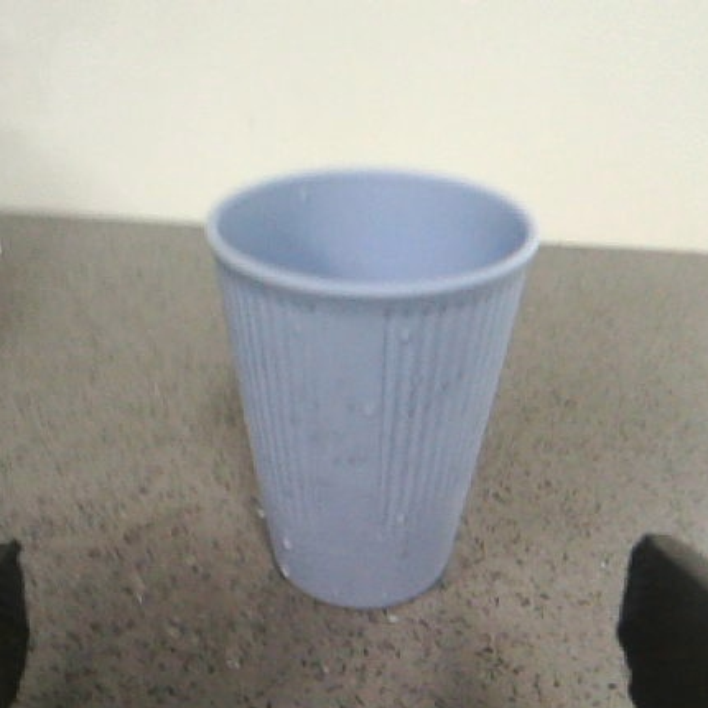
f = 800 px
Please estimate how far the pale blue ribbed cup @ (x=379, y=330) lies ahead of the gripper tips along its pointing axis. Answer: 0.066 m
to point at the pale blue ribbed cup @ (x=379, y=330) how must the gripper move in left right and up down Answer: 0.010 m to the right; 0.020 m up
